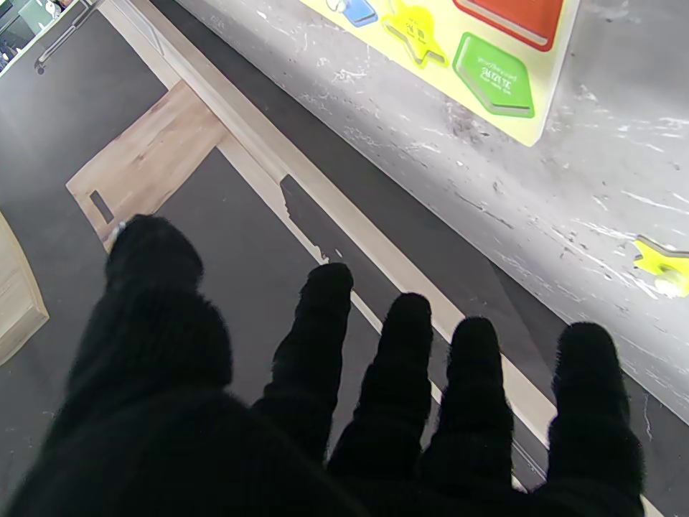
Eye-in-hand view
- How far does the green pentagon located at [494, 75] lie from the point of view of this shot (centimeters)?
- Maybe 18.1 centimeters.
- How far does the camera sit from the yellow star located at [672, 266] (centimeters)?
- Roughly 19.3 centimeters.
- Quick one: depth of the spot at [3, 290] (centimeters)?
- Somewhere near 59.2 centimeters.
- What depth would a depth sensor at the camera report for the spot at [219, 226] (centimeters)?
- 56.5 centimeters.
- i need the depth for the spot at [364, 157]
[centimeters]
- 47.5 centimeters.
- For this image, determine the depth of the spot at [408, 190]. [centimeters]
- Depth: 42.8 centimeters.
